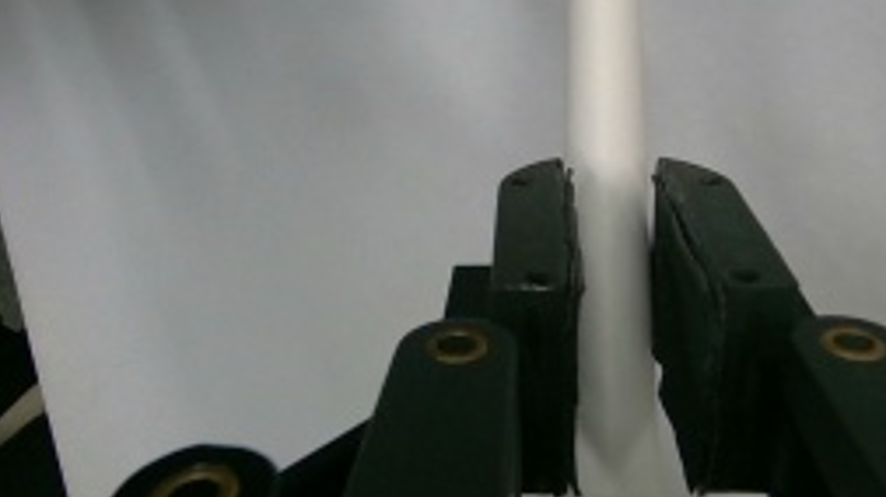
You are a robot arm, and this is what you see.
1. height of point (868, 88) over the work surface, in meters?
0.000
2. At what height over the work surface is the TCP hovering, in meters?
0.044
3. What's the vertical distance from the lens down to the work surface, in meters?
0.150
